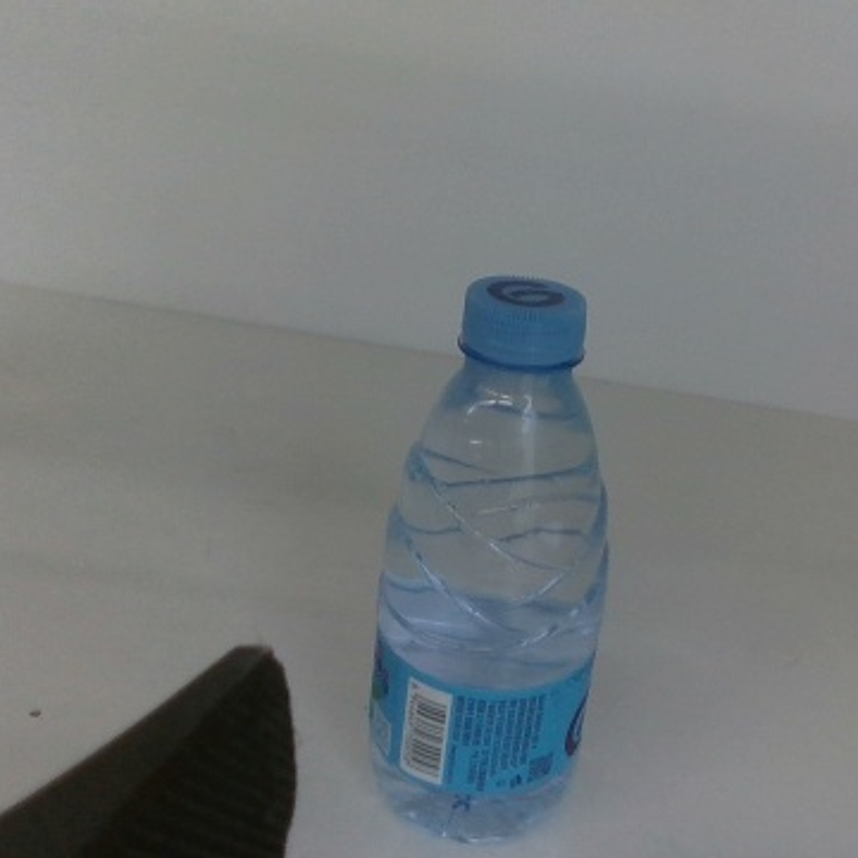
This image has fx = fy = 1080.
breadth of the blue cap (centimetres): 3.1
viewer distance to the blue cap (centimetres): 26.7
